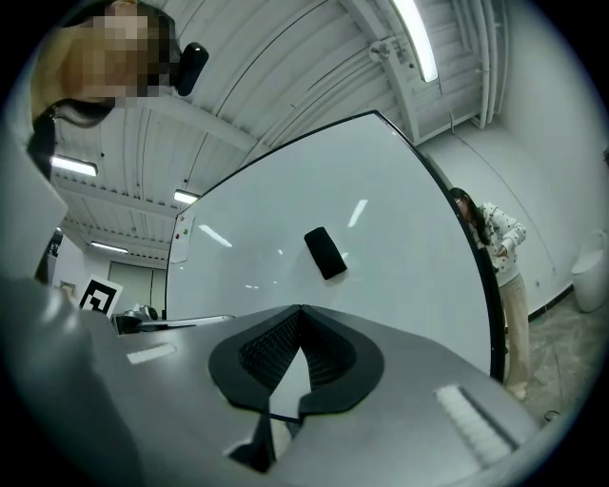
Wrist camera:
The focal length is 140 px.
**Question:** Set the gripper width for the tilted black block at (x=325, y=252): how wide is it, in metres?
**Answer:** 0.053 metres

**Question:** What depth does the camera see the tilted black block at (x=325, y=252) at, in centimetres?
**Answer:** 29.4 centimetres

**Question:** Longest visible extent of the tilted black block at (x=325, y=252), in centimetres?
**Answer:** 11.0 centimetres

